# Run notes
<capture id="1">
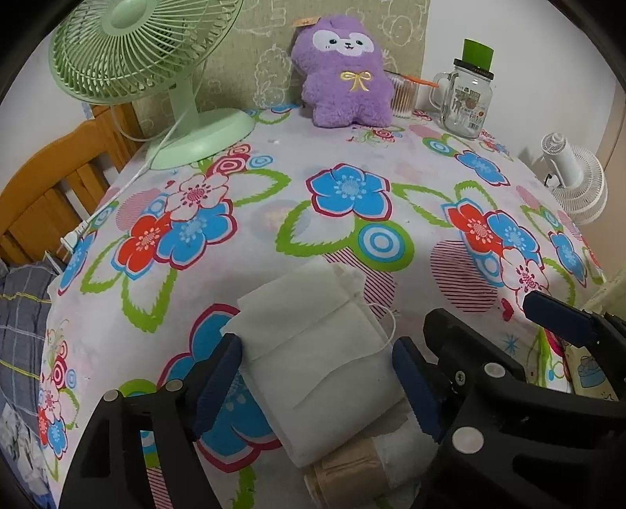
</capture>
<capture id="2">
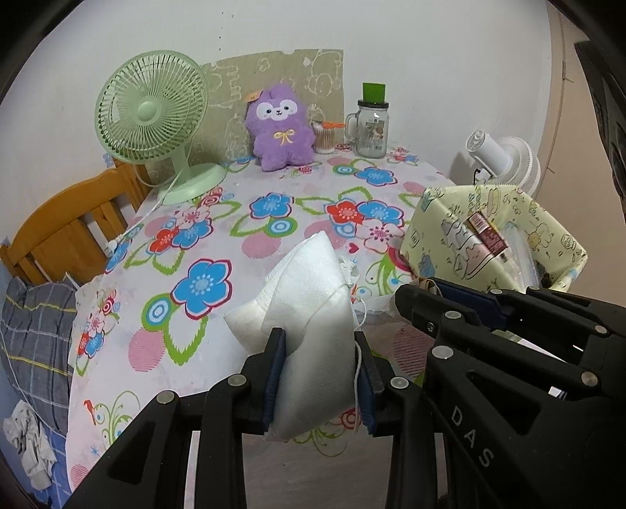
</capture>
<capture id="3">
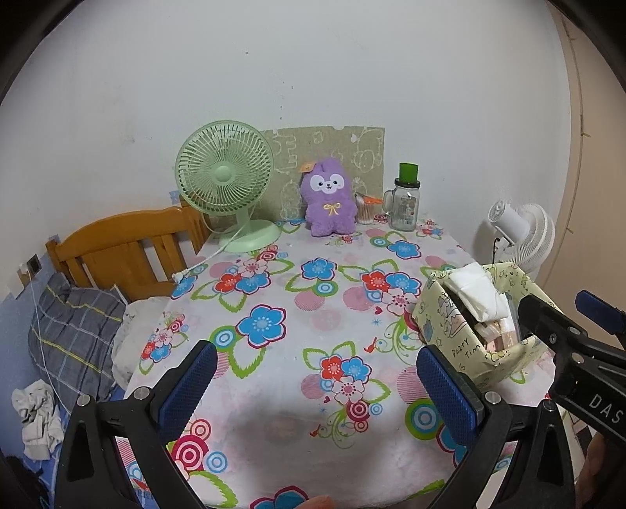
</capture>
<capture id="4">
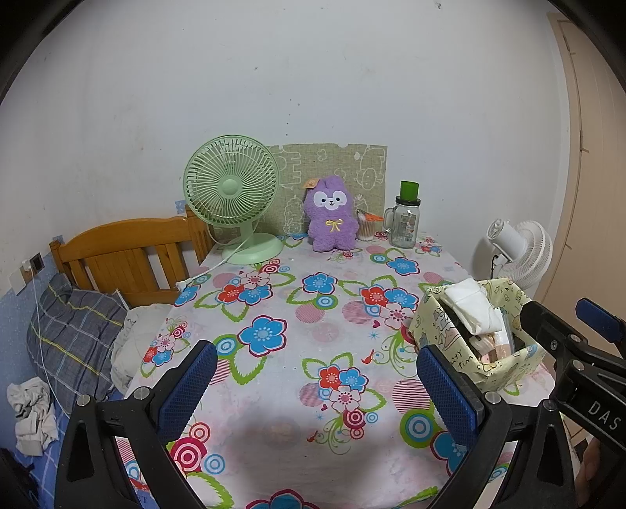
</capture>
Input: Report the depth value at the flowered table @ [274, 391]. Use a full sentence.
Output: From where the picture was taken, the flowered table @ [274, 391] is about 294 millimetres away.
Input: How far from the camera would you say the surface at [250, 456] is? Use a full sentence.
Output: Seen from the camera, the surface at [250, 456] lies at a depth of 212 millimetres.
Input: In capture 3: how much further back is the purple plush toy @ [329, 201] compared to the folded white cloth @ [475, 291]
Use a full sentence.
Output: From the viewpoint, the purple plush toy @ [329, 201] is farther than the folded white cloth @ [475, 291] by approximately 345 millimetres.
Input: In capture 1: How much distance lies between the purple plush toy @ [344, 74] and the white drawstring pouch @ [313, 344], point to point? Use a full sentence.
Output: The distance from the purple plush toy @ [344, 74] to the white drawstring pouch @ [313, 344] is 324 millimetres.
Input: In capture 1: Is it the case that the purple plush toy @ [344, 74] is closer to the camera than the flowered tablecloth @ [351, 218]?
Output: nope
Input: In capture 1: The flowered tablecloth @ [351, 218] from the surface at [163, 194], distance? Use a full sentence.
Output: Going straight from the flowered tablecloth @ [351, 218] to the surface at [163, 194] covers 196 millimetres.
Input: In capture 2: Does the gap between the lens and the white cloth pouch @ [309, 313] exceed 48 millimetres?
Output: yep
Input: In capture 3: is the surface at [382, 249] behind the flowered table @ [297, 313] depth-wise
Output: yep
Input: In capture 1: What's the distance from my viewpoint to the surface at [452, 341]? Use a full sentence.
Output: As far as I can tell, the surface at [452, 341] is 77 millimetres from the camera.
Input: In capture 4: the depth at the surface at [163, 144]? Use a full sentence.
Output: The z-distance from the camera to the surface at [163, 144] is 567 millimetres.
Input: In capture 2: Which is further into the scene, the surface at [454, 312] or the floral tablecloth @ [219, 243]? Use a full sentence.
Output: Between the surface at [454, 312] and the floral tablecloth @ [219, 243], the greater distance from the camera belongs to the floral tablecloth @ [219, 243].
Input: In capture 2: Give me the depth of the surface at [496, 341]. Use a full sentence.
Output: From the lens, the surface at [496, 341] is about 60 millimetres away.
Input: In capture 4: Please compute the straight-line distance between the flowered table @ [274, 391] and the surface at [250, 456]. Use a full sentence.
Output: In the real scene, the flowered table @ [274, 391] and the surface at [250, 456] are separated by 99 millimetres, point to point.
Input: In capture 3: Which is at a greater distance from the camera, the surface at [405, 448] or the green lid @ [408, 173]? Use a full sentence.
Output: Seen from the camera, of the surface at [405, 448] and the green lid @ [408, 173] the further one is the green lid @ [408, 173].
